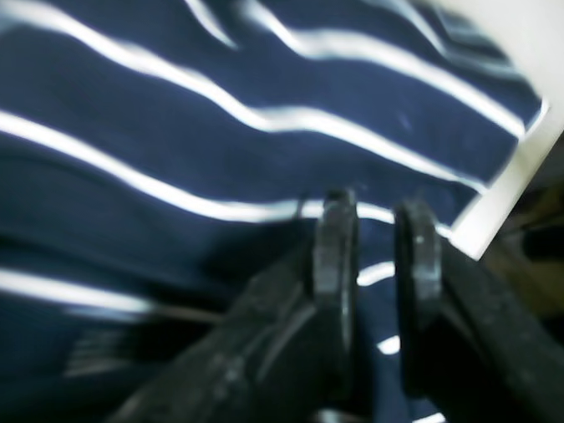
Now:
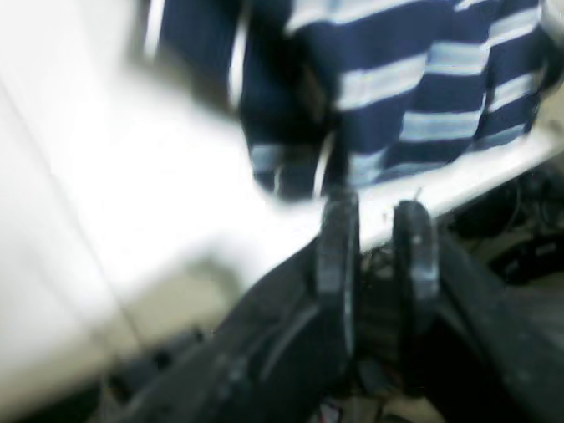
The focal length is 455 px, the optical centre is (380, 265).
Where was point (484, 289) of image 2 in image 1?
on the gripper
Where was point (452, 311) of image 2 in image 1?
on the gripper
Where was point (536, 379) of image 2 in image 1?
on the gripper
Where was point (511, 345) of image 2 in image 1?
on the gripper
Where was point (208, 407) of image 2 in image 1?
on the gripper
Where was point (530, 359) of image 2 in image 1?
on the gripper
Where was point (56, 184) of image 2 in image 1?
out of view
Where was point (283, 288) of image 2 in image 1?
on the gripper
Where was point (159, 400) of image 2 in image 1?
on the gripper
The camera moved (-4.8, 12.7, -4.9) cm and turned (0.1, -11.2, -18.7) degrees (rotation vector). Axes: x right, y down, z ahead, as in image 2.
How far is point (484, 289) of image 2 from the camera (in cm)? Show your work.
In image 1: it moves with the camera, so can't triangulate
Estimated depth ≈ 8.4 cm
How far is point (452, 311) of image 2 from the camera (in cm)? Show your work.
In image 1: it moves with the camera, so can't triangulate
Estimated depth ≈ 8.2 cm
